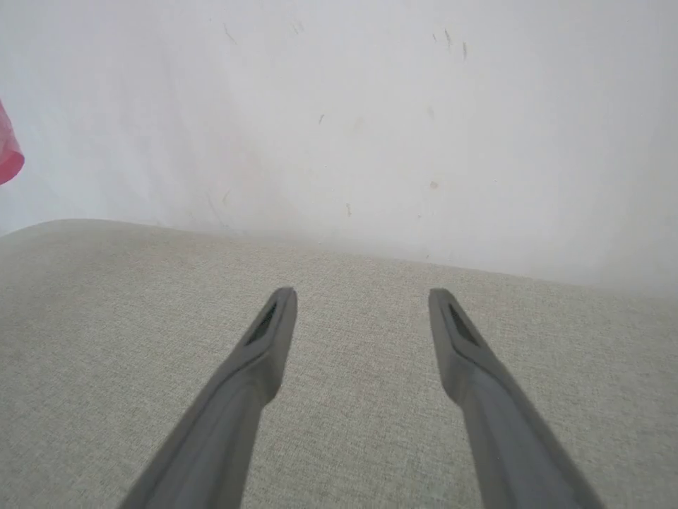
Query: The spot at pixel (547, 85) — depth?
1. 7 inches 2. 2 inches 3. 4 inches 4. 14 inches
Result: 4.
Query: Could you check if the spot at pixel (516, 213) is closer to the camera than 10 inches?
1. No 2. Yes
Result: 1.
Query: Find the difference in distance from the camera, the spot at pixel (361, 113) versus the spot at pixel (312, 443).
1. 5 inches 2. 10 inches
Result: 2.
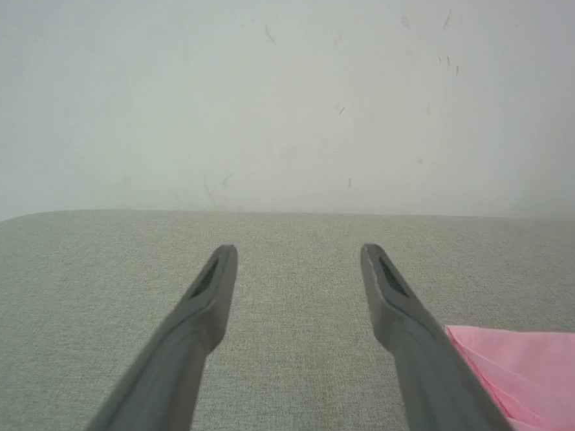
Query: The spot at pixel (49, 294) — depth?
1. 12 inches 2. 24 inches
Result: 1.
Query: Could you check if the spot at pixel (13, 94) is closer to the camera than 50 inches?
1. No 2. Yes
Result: 2.
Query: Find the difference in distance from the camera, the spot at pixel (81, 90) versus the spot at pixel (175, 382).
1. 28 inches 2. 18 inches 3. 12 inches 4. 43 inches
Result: 2.
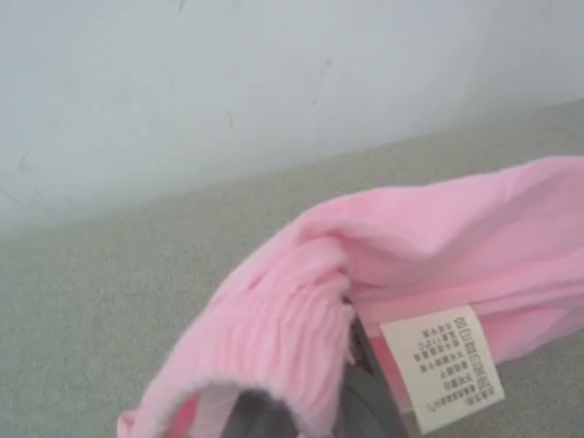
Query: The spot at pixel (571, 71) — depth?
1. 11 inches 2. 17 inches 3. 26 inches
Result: 3.
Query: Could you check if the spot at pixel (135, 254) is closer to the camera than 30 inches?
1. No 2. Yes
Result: 2.
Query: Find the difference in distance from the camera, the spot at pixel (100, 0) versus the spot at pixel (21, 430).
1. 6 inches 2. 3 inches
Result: 1.
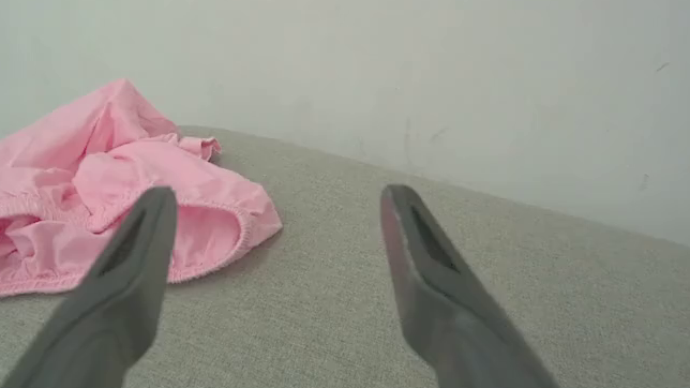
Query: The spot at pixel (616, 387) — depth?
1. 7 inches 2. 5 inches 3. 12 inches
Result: 3.
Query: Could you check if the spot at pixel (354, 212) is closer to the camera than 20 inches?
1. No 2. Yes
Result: 2.
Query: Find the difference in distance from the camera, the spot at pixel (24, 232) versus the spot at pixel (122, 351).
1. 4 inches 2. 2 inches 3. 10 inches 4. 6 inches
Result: 3.
